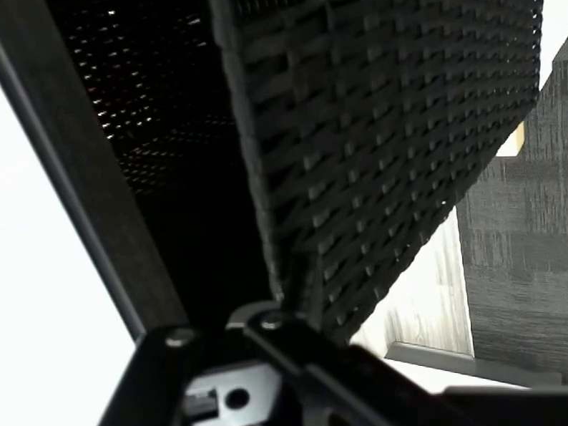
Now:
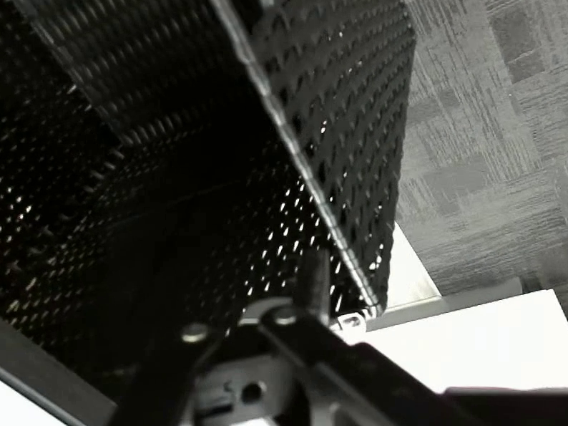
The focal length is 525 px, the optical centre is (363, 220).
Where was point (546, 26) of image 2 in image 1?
out of view
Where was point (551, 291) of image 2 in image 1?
out of view
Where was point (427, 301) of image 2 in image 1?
[458, 355]
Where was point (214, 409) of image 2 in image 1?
on the gripper
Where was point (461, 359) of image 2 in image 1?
out of view
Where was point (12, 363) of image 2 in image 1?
[131, 285]
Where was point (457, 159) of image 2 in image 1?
[553, 231]
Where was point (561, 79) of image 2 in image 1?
out of view
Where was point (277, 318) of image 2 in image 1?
on the gripper
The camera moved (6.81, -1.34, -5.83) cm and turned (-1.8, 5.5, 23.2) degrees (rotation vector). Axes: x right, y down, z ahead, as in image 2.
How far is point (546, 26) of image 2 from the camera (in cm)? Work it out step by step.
Same point in image 1: out of view, so can't triangulate
Depth by eye ~ 127.7 cm
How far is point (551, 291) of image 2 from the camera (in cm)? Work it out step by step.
Same point in image 1: out of view, so can't triangulate
Depth by eye ~ 174.3 cm
